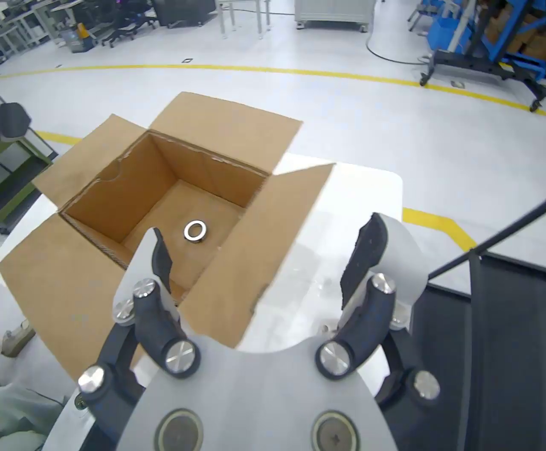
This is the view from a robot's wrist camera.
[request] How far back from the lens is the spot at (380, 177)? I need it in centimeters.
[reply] 49.2 centimetres
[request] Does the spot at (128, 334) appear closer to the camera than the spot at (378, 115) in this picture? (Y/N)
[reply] Y
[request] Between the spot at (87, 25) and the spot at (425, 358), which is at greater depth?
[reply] The spot at (87, 25)
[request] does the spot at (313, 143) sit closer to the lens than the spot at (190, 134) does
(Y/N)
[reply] N
